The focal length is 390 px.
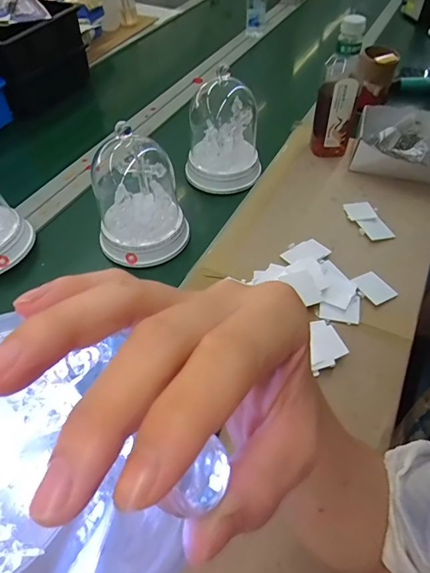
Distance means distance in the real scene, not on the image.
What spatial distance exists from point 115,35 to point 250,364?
1.66 meters

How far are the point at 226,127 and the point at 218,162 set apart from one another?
68 mm

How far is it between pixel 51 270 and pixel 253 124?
0.46 meters

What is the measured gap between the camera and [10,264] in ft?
2.10

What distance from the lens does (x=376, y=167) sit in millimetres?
762

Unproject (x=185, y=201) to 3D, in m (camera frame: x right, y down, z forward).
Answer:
(-0.064, -0.183, 0.843)

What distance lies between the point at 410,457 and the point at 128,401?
305 mm

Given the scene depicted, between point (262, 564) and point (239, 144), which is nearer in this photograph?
point (262, 564)

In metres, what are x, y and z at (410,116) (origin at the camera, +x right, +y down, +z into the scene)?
(0.397, -0.344, 0.793)

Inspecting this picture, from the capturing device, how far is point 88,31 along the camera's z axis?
125.8 centimetres

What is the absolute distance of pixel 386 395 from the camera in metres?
0.49

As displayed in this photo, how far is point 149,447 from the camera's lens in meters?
0.09

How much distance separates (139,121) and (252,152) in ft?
1.20

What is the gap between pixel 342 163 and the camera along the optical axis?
79.5 centimetres

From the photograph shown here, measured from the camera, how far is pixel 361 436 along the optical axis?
0.46 metres

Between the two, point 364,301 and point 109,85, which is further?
point 109,85

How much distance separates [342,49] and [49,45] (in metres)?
0.74

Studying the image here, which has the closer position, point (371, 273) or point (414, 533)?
point (414, 533)

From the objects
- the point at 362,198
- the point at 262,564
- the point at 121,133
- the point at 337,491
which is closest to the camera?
the point at 337,491

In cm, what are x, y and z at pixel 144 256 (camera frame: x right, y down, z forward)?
(-11.6, -4.9, 64.3)

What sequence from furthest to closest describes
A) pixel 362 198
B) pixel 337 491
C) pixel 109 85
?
pixel 109 85, pixel 362 198, pixel 337 491

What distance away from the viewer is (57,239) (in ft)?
2.27

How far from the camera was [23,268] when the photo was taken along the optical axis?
2.223 feet
